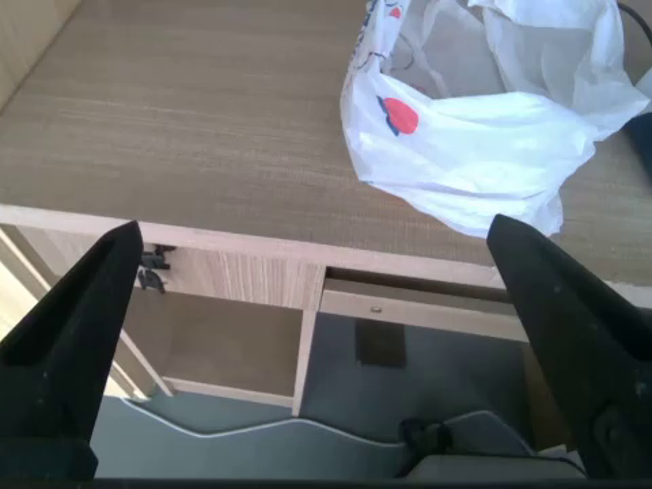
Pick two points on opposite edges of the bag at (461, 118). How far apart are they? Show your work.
Actual span ≈ 18.7 cm
Edge pixels: (342, 118), (629, 118)
Span in the image = 629 - 342 = 287 px
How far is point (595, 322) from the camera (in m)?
0.083
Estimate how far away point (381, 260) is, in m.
0.321
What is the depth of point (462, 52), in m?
0.433
